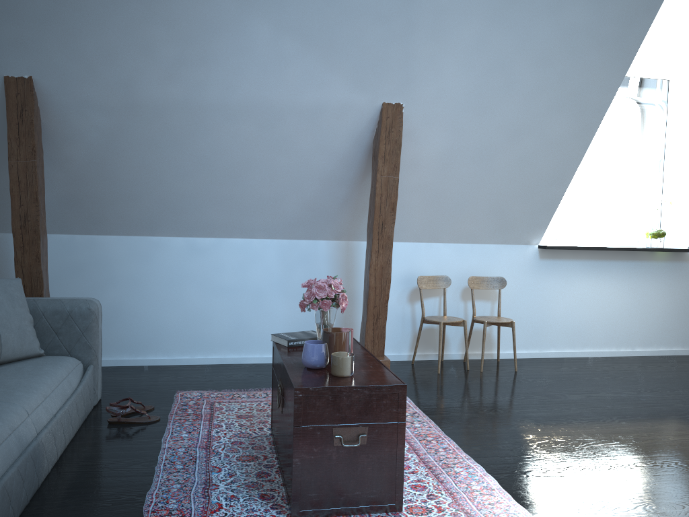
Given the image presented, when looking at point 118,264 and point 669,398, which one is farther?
point 118,264

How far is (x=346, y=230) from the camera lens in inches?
180

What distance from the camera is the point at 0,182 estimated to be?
152 inches

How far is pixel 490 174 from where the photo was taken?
4371 mm

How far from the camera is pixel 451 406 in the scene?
360 centimetres

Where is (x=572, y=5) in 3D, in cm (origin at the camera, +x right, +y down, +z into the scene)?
(135, -151, 354)

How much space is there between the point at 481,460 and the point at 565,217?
61.8ft

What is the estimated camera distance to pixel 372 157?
404 cm

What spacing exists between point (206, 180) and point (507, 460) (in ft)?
8.50

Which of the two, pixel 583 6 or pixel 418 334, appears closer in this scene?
pixel 583 6

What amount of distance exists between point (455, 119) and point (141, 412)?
8.72ft

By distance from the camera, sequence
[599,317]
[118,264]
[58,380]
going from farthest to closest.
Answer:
[599,317]
[118,264]
[58,380]

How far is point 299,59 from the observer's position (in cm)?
355

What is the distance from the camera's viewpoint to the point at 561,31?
3.65m

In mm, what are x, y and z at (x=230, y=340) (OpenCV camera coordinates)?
(-863, 618, 4514)

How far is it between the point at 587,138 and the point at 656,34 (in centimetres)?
109

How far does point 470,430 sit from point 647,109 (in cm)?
915

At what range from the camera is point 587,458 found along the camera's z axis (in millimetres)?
2842

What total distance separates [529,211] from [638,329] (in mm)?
1593

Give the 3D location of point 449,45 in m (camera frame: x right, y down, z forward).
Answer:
(0.64, -1.29, 3.62)

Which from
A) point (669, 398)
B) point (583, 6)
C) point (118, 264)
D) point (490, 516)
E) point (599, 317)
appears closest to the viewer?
point (490, 516)

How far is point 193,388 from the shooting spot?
3.83 m
